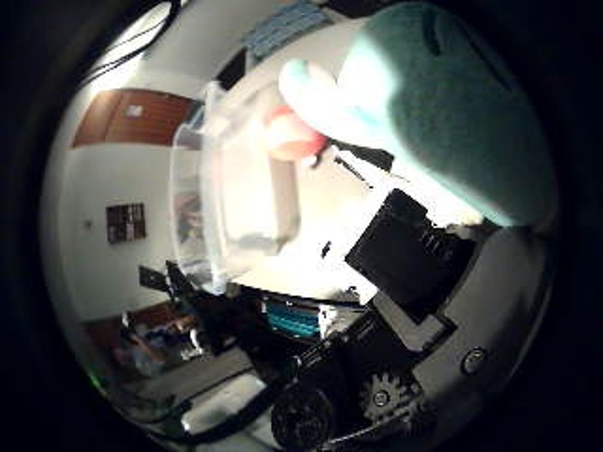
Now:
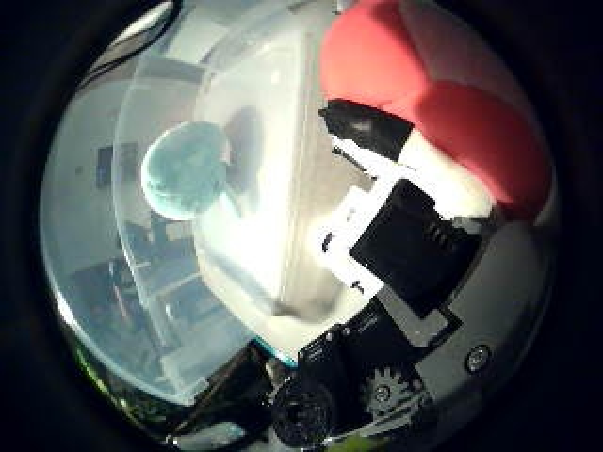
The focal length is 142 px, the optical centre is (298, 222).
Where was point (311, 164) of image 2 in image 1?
[276, 168]
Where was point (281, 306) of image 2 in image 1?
[280, 241]
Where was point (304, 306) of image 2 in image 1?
[289, 230]
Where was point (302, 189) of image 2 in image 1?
[275, 177]
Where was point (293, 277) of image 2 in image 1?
[280, 216]
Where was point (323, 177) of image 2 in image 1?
[280, 170]
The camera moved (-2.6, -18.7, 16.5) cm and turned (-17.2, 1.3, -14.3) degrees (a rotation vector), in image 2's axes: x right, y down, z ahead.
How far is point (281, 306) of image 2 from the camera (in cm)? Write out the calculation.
In image 1: (280, 241)
Lens distortion: too large to triangulate
Depth ≈ 18.0 cm
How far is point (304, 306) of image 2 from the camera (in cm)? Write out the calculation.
In image 1: (289, 230)
Lens distortion: too large to triangulate
Depth ≈ 15.7 cm
